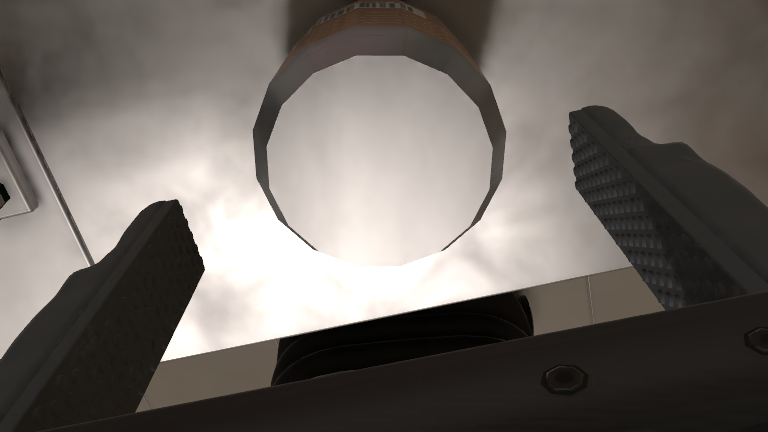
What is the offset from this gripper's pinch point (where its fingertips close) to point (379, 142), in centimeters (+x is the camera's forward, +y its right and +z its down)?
(1.8, 0.0, -1.7)

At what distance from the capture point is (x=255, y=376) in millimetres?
1439

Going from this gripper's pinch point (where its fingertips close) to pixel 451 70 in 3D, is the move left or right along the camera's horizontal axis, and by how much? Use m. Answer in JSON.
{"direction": "right", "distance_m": 0.022}

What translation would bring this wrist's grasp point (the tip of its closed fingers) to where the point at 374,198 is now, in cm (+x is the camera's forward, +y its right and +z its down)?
(2.6, -0.1, 0.1)

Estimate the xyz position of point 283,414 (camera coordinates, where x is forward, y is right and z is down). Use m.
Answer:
(0.072, -0.011, 0.022)

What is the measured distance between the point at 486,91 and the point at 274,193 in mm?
75

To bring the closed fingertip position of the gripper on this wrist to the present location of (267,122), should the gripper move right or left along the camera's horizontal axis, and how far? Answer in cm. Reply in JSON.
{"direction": "left", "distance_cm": 3.5}

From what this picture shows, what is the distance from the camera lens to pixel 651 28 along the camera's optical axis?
27.8cm

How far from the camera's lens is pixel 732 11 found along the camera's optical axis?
0.275m

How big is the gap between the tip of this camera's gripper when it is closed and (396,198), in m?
0.026

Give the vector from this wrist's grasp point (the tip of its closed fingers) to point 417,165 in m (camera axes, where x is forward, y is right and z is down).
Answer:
(0.021, 0.012, -0.010)

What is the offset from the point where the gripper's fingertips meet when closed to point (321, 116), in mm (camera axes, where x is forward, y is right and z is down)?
(14, -17, -24)

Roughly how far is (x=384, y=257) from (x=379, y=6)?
9.7 cm

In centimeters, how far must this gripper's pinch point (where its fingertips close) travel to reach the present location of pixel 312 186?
3.2

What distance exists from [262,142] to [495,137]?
7.5 cm

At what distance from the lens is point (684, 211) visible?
4.50 inches

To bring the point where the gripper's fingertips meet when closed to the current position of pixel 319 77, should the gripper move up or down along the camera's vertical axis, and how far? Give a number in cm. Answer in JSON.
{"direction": "up", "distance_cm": 3.5}

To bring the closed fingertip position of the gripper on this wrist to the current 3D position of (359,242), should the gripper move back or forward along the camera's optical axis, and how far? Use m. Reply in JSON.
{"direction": "forward", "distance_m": 0.032}

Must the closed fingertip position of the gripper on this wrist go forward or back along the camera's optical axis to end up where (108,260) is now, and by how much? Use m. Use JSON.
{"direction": "back", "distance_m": 0.034}

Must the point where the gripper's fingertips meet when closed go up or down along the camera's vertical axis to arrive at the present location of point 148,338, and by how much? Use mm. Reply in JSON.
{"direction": "down", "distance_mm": 35}
